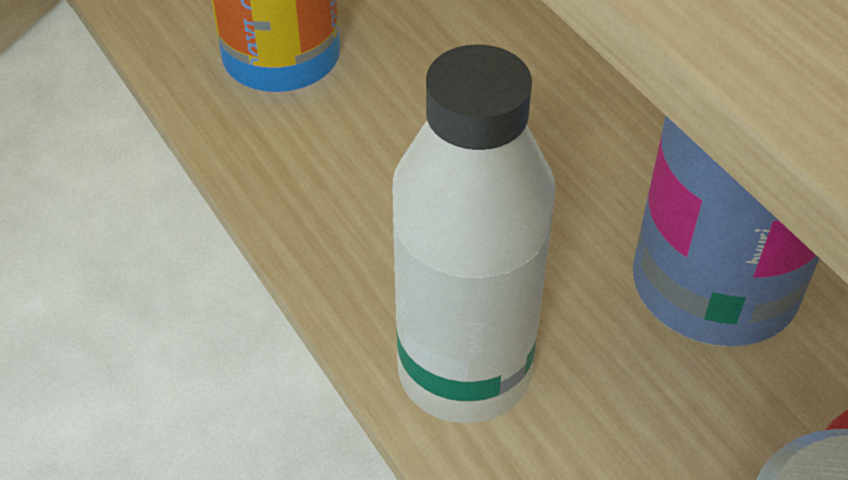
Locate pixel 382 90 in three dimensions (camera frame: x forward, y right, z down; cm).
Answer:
(54.4, -1.9, -6.8)

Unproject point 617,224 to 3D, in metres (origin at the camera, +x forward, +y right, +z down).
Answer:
(0.494, 0.080, -0.006)

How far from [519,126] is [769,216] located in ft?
0.342

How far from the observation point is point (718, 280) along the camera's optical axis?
421 millimetres

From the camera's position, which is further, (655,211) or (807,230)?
(655,211)

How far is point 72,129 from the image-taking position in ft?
1.784

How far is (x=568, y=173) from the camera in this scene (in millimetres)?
512

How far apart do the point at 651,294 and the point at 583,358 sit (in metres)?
0.036

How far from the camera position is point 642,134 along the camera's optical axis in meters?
0.527

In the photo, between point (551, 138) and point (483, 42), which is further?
point (483, 42)

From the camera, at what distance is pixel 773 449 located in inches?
16.81

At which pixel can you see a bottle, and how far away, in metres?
[471,238], 0.354 metres

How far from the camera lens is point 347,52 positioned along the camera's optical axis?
560 millimetres

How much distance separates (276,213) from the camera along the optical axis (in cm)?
49.7

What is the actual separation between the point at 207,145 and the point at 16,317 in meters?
0.109

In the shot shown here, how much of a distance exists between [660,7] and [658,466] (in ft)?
0.883

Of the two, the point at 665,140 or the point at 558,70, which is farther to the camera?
the point at 558,70

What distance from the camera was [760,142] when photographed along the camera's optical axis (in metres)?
0.168
